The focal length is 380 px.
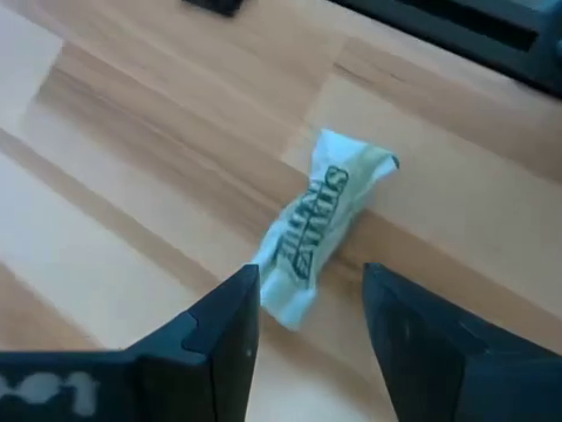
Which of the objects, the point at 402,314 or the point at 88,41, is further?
the point at 88,41

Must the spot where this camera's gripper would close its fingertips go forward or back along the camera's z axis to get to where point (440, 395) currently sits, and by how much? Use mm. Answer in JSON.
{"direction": "back", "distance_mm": 43}

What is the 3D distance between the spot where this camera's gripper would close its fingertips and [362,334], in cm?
2.1

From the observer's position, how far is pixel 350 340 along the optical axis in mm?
110

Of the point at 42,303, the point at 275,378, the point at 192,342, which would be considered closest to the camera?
the point at 192,342

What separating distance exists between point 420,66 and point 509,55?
0.077 feet

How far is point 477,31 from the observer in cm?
10.8

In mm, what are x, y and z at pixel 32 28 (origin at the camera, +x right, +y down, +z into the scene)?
(-96, -70, 146)

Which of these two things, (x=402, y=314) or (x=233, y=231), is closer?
(x=402, y=314)

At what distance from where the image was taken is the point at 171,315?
0.123 meters

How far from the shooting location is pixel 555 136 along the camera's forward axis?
10.3cm

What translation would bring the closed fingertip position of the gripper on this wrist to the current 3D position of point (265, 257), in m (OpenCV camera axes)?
(-0.015, -0.006, 0.005)

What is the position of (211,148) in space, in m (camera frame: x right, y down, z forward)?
(-0.023, -0.021, 0.125)

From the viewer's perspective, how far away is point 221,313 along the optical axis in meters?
0.074

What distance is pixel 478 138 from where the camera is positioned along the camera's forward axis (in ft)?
0.352

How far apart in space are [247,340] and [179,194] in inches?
2.41

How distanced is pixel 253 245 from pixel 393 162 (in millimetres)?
49

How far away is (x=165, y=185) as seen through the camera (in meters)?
0.127

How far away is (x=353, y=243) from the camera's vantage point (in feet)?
0.368

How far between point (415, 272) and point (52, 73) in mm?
146

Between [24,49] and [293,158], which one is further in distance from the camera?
[24,49]

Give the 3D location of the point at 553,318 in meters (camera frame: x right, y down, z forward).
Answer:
(0.072, 0.029, 0.099)

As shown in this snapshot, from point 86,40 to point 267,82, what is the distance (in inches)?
2.88

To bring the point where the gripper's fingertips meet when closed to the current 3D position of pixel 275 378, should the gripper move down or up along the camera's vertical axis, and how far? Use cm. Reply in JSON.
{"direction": "down", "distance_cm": 3.0}

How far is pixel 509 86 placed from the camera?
0.106 meters

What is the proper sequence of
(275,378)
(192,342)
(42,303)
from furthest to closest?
(42,303), (275,378), (192,342)
